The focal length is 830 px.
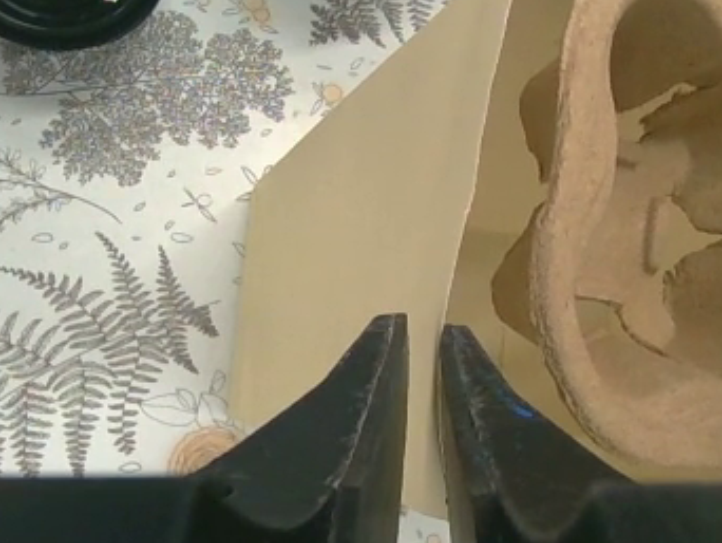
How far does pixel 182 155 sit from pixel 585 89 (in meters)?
0.291

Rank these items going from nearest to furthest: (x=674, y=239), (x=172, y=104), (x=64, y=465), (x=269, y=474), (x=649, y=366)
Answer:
(x=269, y=474), (x=649, y=366), (x=674, y=239), (x=64, y=465), (x=172, y=104)

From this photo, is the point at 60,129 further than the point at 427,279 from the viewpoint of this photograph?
Yes

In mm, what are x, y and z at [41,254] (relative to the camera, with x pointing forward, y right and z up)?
(379, -141, 8)

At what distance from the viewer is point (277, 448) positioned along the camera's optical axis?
88 millimetres

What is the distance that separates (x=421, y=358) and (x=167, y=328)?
26.2 cm

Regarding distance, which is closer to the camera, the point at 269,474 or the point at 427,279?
the point at 269,474

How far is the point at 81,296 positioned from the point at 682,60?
0.290 meters

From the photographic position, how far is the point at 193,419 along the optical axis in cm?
39.1

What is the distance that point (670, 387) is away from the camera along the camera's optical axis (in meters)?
0.159

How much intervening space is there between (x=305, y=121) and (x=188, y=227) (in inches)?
3.12

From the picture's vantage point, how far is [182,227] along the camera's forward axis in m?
0.398

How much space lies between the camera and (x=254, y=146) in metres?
0.412

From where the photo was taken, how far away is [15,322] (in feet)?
1.223

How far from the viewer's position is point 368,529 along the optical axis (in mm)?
93

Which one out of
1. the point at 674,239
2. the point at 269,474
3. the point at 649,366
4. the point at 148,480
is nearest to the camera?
the point at 148,480

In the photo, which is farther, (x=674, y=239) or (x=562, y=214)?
(x=674, y=239)

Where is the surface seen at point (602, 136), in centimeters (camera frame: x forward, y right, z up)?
(14.2, 4.2, 2.4)

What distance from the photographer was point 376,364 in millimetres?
118

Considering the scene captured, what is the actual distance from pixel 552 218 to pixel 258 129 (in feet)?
0.971

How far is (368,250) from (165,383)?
21.9cm

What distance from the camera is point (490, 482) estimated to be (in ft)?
0.255

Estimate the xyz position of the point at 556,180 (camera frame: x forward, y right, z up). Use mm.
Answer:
(137, 33, 15)
